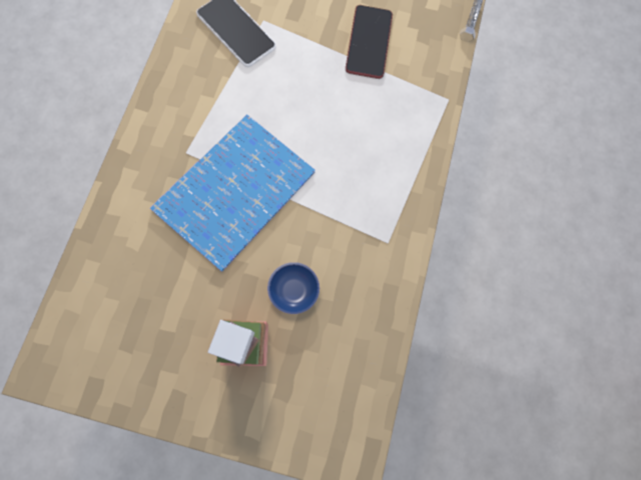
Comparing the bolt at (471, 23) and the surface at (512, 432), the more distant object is the surface at (512, 432).
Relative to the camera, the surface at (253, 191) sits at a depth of 75.6 cm.
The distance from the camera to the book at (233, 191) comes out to 75.3 cm.
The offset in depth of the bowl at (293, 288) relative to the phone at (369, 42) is -11.7 cm.
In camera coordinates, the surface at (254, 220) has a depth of 74.3 cm.
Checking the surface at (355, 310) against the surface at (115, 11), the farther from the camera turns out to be the surface at (115, 11).
